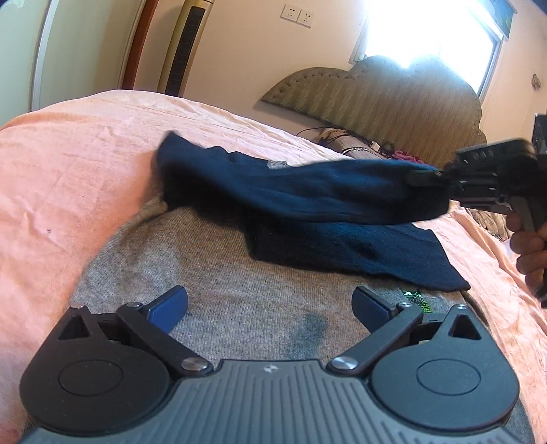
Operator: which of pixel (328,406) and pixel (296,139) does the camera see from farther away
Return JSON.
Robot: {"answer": "pixel (296,139)"}
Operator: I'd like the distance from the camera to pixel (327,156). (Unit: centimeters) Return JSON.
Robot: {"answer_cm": 57.0}
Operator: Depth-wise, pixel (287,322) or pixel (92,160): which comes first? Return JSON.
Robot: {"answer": "pixel (287,322)"}
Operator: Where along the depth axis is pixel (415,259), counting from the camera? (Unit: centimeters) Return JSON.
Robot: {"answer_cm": 28.4}
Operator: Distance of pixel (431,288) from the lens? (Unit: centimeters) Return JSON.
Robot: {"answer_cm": 24.9}
